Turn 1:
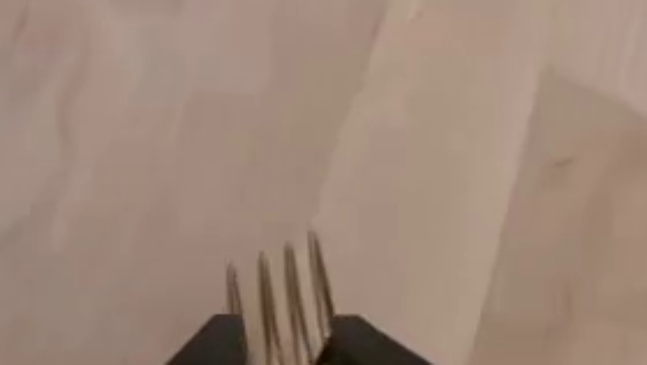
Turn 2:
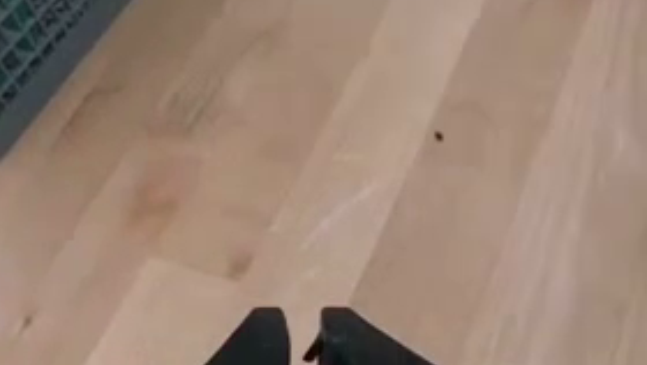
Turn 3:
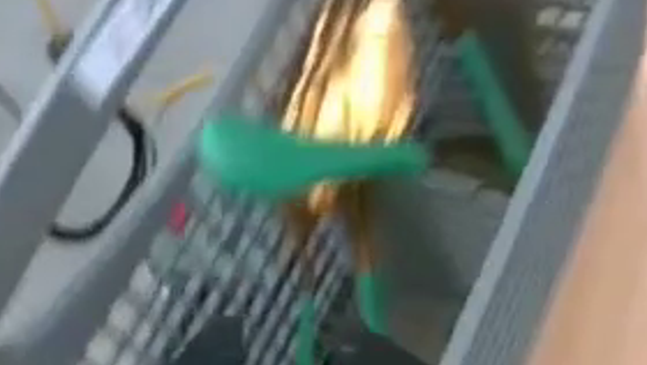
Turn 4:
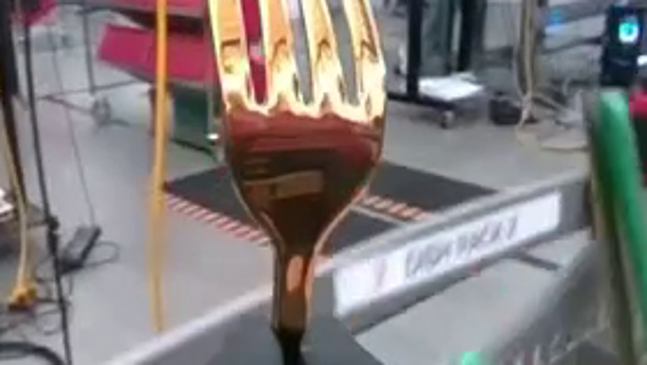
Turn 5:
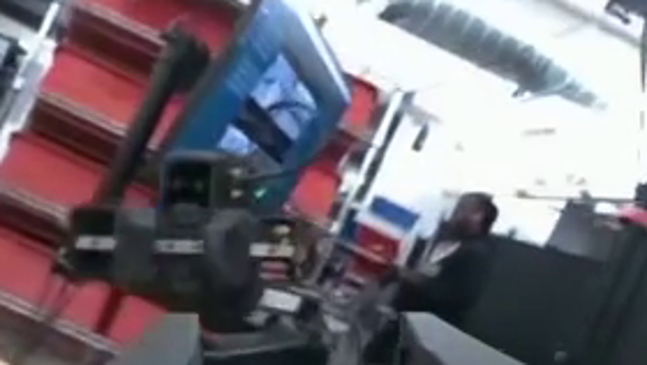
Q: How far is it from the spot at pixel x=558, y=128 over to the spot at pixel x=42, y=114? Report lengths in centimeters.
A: 342.9 centimeters
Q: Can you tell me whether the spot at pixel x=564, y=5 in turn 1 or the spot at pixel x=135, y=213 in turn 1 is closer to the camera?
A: the spot at pixel x=135, y=213 in turn 1
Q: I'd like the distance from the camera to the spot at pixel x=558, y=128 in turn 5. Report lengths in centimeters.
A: 503.7 centimeters
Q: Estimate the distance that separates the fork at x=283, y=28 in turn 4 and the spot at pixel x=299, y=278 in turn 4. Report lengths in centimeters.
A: 3.1 centimeters
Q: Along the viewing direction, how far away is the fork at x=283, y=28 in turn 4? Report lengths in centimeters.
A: 9.3 centimeters
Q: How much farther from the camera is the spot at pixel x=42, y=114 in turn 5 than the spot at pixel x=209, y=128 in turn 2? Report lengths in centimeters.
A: 236.4 centimeters
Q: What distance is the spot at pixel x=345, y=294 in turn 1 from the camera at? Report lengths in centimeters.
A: 16.8 centimeters
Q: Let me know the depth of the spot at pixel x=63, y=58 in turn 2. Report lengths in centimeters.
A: 41.2 centimeters
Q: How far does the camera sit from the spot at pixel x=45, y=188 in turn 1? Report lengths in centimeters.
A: 15.1 centimeters
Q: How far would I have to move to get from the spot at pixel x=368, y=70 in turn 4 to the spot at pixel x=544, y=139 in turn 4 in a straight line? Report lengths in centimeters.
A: 381.0 centimeters
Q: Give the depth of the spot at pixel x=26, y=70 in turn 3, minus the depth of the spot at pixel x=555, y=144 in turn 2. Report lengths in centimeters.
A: 149.0 centimeters
